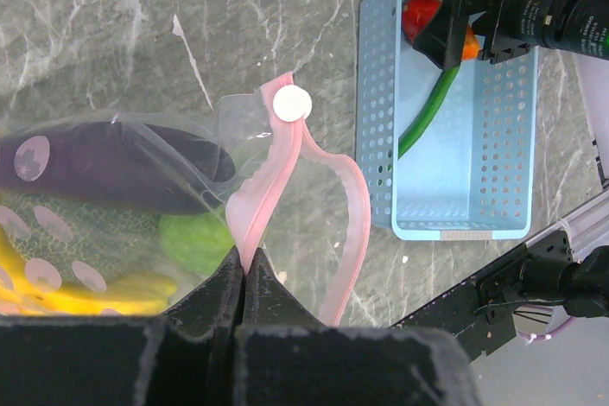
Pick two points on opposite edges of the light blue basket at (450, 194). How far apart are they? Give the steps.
Physical span ~ 21.8 cm
Edges: (357, 118), (534, 124)
Span in pixels = sqrt((534 - 357)**2 + (124 - 118)**2) = 177 px
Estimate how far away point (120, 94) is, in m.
0.363
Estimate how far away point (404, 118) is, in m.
0.477
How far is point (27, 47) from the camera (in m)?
0.335
